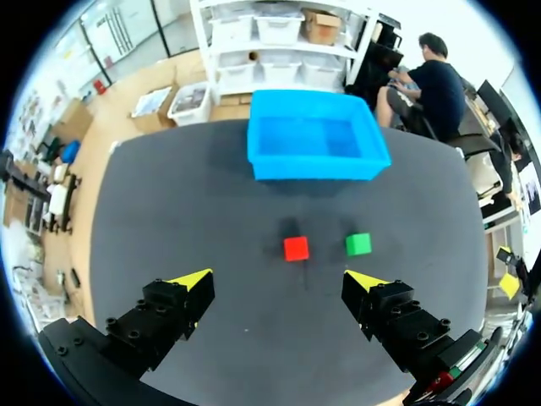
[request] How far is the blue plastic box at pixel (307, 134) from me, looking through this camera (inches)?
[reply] Approximately 13.1 inches.
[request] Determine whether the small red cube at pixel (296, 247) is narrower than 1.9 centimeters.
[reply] No.
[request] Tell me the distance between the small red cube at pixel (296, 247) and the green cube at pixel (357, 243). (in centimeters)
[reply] About 9.5 centimeters.
